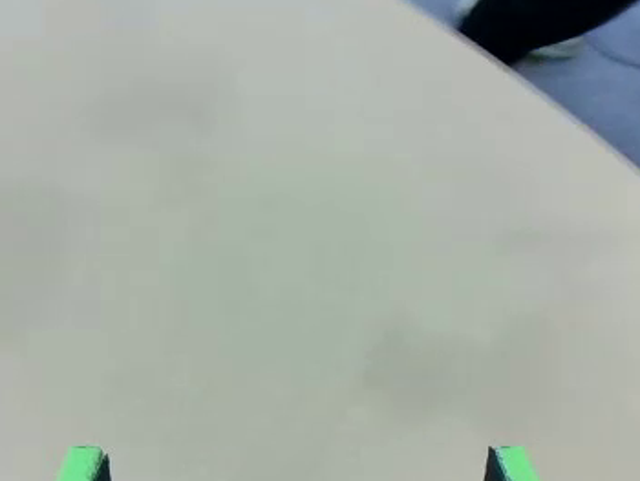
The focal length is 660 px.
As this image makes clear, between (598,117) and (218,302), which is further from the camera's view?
(598,117)

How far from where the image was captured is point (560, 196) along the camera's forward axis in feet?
1.494

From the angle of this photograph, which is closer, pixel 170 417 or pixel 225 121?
pixel 170 417

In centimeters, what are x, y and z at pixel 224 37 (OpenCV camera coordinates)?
(-6.7, -14.5, 45.5)

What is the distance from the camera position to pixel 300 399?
0.401 m

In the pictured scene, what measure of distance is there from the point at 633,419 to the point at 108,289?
36.7cm

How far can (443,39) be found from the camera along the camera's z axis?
1.563 ft

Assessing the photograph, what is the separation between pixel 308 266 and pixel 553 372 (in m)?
0.179

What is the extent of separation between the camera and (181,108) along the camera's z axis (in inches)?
17.25

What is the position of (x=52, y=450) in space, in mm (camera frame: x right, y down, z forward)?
(-166, 130, 376)

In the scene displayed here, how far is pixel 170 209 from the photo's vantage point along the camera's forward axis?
42.1 centimetres

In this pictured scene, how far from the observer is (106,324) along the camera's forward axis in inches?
15.69

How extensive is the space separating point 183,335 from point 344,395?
107 millimetres

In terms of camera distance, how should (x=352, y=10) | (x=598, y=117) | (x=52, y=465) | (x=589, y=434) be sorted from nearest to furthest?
1. (x=52, y=465)
2. (x=589, y=434)
3. (x=352, y=10)
4. (x=598, y=117)

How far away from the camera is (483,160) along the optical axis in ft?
1.491

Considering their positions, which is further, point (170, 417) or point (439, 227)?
point (439, 227)

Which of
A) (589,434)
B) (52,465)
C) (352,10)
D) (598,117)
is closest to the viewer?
(52,465)

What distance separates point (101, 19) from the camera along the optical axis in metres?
0.449

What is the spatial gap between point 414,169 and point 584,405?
0.198m

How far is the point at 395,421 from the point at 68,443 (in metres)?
0.205

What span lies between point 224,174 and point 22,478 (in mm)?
235

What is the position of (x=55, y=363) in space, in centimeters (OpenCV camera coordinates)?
(-16.5, 7.6, 38.9)

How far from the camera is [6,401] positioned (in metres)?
0.379
